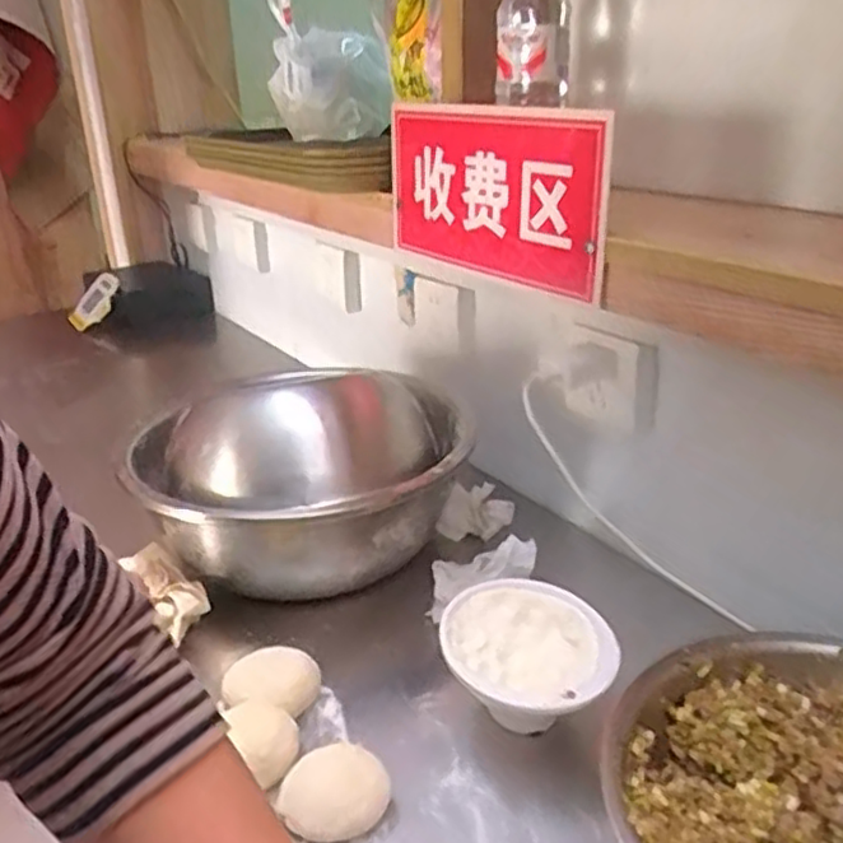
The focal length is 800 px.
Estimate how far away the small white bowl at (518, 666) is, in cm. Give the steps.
Edge pixels: (471, 586), (585, 707)
Real size ≈ 11.8 cm
Size in the image = √((585 − 471)² + (707 − 586)²) = 166 px
Distance from the camera = focal length × real size ÷ size in the image = 800 × 11.8 ÷ 166 = 56.9 cm
